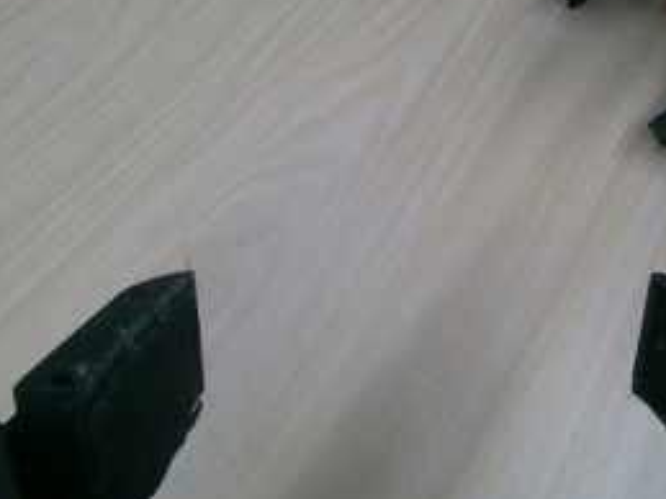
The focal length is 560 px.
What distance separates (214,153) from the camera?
0.767 feet

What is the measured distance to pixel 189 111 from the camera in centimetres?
24.5

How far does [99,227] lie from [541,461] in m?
0.179

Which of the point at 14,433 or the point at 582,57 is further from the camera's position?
the point at 582,57

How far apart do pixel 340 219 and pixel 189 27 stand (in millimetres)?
127

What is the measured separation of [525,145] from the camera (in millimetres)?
235

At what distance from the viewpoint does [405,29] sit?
270 millimetres

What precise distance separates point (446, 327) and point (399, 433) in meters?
0.041

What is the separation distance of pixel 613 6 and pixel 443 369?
0.215 metres

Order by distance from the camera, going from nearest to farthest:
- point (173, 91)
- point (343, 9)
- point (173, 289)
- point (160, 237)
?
point (173, 289)
point (160, 237)
point (173, 91)
point (343, 9)

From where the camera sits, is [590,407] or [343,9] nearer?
[590,407]

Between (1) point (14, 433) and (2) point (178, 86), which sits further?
(2) point (178, 86)

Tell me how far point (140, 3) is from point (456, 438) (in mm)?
244

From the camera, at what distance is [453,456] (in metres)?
0.176

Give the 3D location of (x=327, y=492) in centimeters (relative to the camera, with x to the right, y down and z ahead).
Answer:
(-0.1, 7.6, 17.1)

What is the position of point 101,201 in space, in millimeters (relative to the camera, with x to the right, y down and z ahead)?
(-89, -18, 223)

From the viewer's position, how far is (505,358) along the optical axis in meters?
0.191

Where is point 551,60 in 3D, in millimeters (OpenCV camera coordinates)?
(104, -90, 260)

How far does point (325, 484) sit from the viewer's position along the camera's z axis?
172mm

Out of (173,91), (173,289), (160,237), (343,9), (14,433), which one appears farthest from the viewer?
(343,9)

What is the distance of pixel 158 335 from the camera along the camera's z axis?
0.081 metres

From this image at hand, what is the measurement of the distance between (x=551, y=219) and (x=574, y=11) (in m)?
0.129

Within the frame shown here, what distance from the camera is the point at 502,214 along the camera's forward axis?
219mm
